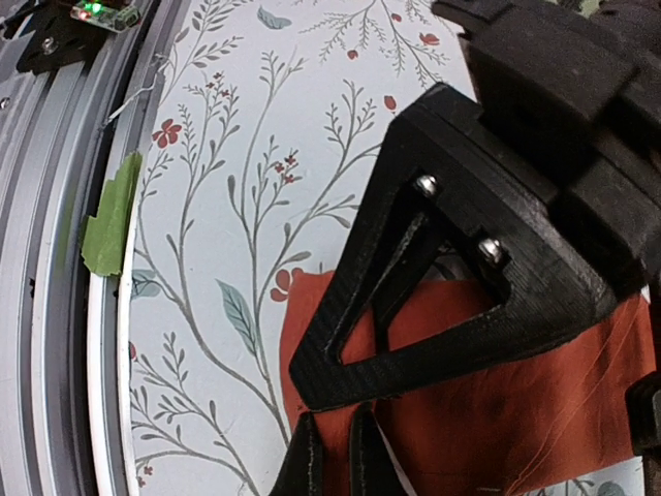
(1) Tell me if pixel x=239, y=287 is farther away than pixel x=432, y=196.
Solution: Yes
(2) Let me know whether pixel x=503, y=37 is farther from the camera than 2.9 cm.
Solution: Yes
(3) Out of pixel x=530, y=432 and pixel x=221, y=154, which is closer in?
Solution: Pixel x=530, y=432 is closest.
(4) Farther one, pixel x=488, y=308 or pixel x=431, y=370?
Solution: The more distant is pixel x=488, y=308.
